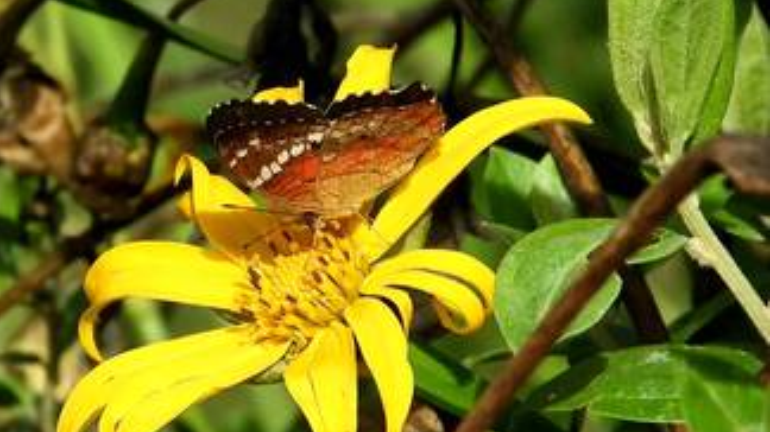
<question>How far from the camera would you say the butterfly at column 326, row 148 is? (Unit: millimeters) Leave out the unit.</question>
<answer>439</answer>
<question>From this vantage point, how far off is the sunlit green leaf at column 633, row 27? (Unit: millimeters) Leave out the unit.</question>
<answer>431</answer>
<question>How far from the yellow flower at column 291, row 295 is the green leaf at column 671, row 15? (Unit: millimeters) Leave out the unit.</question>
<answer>59</answer>
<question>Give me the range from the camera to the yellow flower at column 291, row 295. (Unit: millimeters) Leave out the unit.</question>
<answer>440</answer>
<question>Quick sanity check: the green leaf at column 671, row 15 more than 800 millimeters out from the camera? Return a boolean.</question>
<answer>False</answer>
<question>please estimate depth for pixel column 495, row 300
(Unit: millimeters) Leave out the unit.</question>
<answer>405</answer>
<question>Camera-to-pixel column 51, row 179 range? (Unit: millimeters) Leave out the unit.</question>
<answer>570</answer>
